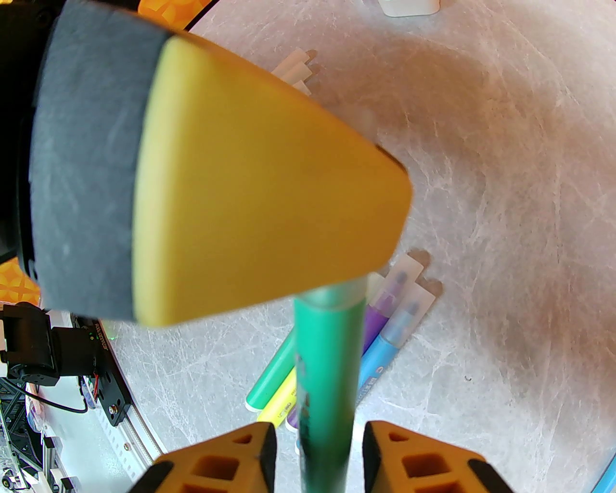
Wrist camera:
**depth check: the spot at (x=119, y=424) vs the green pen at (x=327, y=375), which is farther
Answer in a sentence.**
For the spot at (x=119, y=424) versus the green pen at (x=327, y=375), the deeper object is the spot at (x=119, y=424).

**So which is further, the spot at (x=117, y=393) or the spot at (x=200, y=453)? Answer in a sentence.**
Between the spot at (x=117, y=393) and the spot at (x=200, y=453), the object deeper in the scene is the spot at (x=117, y=393).

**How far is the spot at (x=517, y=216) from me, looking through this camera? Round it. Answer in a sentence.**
From where the picture was taken, the spot at (x=517, y=216) is about 6 inches away.

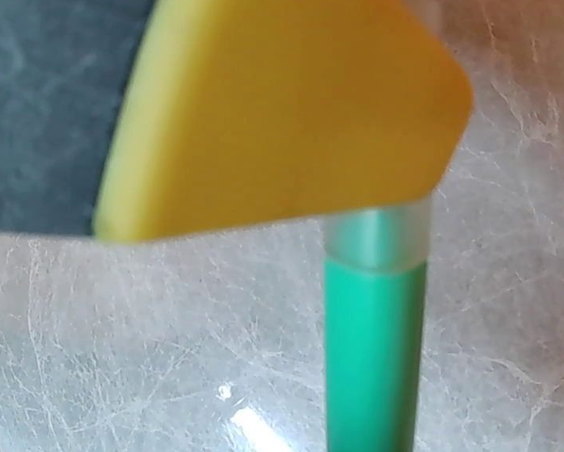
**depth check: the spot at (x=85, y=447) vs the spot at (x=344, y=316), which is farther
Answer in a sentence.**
For the spot at (x=85, y=447) versus the spot at (x=344, y=316), the deeper object is the spot at (x=85, y=447).

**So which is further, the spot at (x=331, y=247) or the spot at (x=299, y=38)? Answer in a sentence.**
Between the spot at (x=331, y=247) and the spot at (x=299, y=38), the object deeper in the scene is the spot at (x=331, y=247).

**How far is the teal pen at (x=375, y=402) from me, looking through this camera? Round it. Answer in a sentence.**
From where the picture was taken, the teal pen at (x=375, y=402) is about 3 inches away.

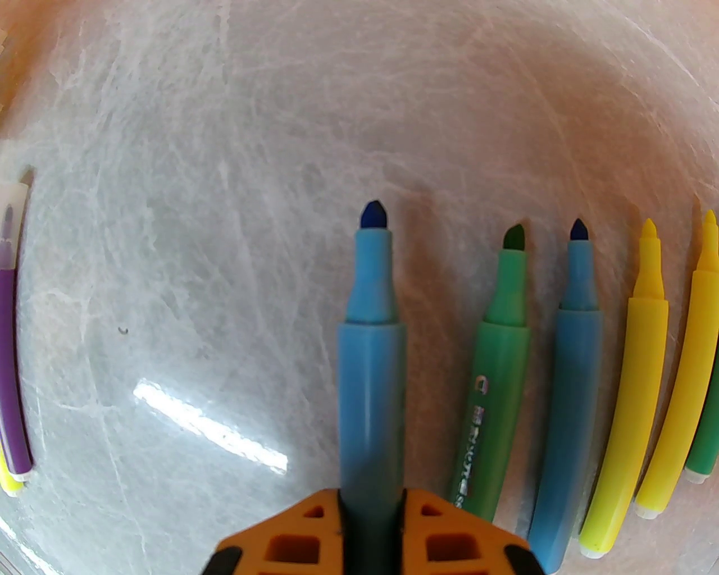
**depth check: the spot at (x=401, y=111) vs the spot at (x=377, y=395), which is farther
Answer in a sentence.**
For the spot at (x=401, y=111) versus the spot at (x=377, y=395), the deeper object is the spot at (x=401, y=111).

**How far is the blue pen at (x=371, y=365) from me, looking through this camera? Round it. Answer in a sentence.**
From where the picture was taken, the blue pen at (x=371, y=365) is about 3 inches away.

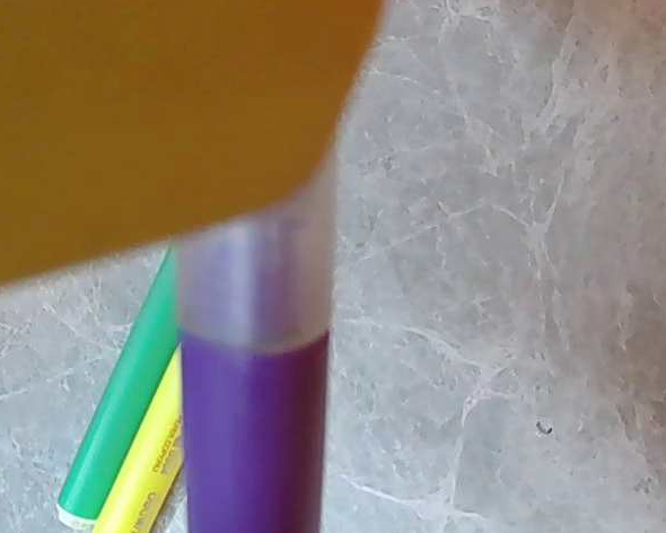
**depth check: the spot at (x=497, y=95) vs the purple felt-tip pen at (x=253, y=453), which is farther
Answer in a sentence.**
For the spot at (x=497, y=95) versus the purple felt-tip pen at (x=253, y=453), the deeper object is the spot at (x=497, y=95).

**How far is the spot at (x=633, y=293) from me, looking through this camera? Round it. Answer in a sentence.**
From where the picture was taken, the spot at (x=633, y=293) is about 7 inches away.

